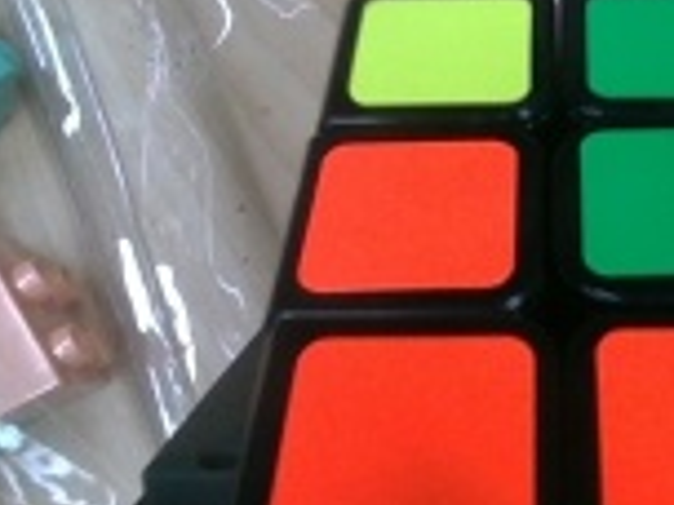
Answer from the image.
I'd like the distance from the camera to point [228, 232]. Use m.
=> Point [228, 232] sits about 0.251 metres away.
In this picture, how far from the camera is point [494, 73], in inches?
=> Roughly 3.5 inches.
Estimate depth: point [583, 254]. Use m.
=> 0.074 metres, roughly.
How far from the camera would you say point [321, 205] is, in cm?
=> Close to 8.2 centimetres.
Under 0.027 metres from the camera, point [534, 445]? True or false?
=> false
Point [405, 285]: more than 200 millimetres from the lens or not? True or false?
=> false
